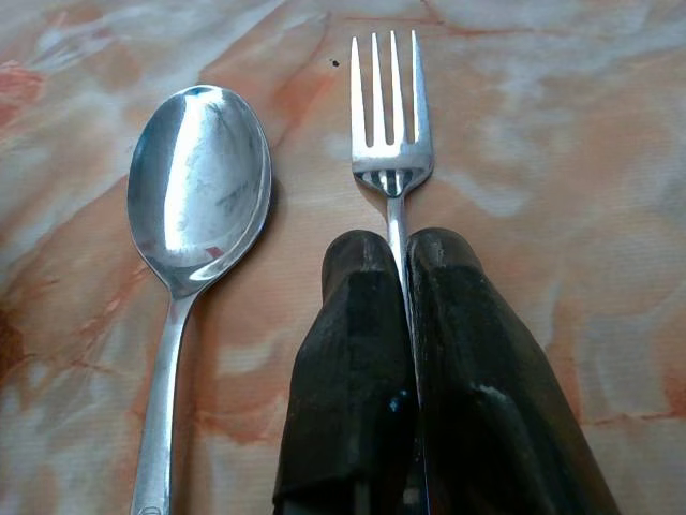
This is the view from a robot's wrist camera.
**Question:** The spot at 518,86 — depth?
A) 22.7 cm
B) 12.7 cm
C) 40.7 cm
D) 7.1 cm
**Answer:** B)

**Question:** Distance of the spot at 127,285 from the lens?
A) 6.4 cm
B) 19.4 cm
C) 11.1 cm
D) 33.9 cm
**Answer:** C)

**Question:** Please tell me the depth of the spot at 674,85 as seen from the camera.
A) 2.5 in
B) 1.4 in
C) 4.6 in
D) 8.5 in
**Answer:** C)

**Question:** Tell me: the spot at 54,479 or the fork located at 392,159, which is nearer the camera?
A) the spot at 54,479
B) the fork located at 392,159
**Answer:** A)

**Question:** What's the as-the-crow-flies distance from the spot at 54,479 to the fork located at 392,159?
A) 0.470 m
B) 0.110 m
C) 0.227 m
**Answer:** B)

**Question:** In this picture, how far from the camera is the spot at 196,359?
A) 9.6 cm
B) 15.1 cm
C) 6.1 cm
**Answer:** A)

